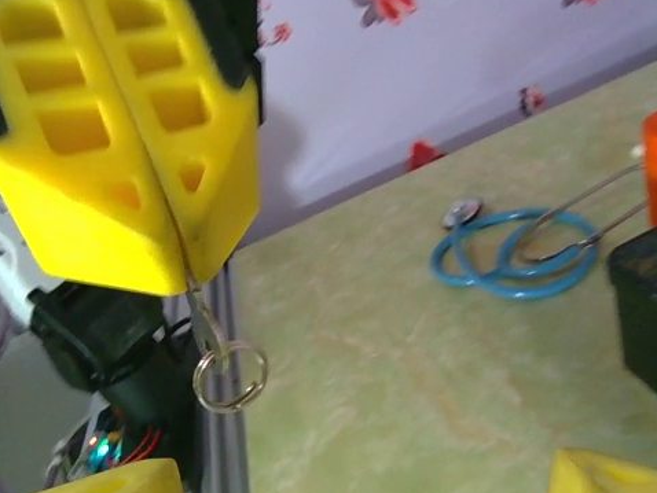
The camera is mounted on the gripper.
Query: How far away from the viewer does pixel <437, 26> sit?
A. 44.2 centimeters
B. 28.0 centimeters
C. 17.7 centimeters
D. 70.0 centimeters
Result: D
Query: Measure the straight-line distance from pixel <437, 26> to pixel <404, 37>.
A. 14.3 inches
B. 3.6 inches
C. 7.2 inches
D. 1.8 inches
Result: D
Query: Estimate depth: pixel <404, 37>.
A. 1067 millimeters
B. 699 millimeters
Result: B
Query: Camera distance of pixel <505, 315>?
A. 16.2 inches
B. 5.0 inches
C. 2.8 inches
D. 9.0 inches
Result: A
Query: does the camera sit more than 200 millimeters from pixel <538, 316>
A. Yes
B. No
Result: A
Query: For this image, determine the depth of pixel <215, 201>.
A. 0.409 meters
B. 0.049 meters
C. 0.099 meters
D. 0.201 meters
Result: C
